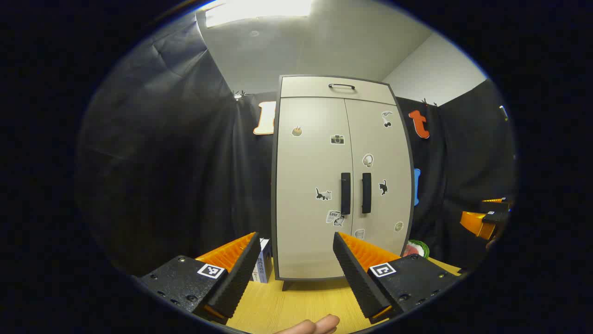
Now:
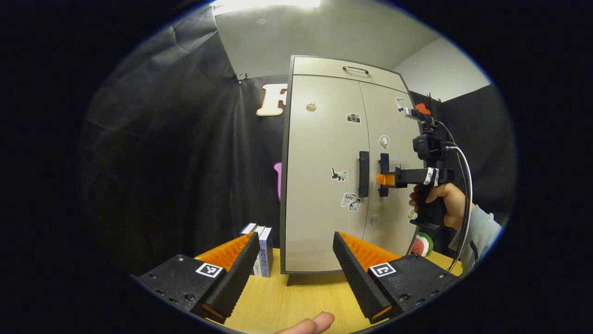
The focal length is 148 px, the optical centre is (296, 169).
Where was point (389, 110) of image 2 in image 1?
[375, 127]
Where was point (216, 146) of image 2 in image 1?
[216, 165]
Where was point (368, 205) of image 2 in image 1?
[352, 220]
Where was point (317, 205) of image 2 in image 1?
[303, 221]
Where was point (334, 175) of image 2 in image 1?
[319, 195]
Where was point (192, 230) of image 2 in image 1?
[197, 241]
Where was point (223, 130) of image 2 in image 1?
[222, 148]
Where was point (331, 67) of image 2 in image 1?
[317, 86]
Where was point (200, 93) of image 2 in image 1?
[198, 116]
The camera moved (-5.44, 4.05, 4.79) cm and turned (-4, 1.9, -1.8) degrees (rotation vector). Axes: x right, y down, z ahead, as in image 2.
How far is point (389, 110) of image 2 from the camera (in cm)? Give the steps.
In image 1: (375, 127)
Lens distortion: too large to triangulate
Depth by eye ≈ 41.3 cm
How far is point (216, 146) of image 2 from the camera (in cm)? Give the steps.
In image 1: (216, 165)
Lens distortion: too large to triangulate
Depth by eye ≈ 69.7 cm
